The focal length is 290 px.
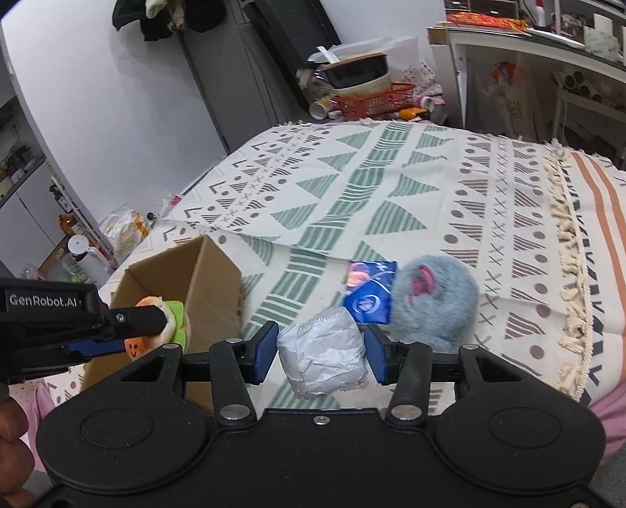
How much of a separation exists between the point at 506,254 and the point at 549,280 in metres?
0.065

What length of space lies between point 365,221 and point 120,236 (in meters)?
1.187

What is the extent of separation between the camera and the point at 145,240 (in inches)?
21.42

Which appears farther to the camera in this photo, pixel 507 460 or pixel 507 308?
pixel 507 308

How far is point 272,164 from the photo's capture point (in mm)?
596

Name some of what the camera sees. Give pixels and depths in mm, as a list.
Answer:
- pink ear (428,279): 240 mm
- blue printed packet (370,291): 283 mm
- bedspread (430,176): 415 mm
- box (207,281): 284 mm

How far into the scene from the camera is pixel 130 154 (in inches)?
46.29

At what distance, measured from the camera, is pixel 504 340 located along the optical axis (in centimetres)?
23.2

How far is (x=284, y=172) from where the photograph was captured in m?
0.554

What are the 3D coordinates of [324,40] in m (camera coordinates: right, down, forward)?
(0.008, -0.759, 0.818)

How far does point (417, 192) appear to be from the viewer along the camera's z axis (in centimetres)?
39.8

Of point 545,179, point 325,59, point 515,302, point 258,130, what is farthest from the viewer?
point 258,130

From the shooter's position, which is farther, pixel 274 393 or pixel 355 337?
pixel 274 393

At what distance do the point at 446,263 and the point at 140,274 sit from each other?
37.4 centimetres

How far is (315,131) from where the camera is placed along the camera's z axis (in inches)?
25.27

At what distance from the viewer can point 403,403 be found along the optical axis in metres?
0.060

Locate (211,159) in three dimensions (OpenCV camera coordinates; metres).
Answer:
(-0.673, -0.596, 1.629)

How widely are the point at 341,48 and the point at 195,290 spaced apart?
0.765 m
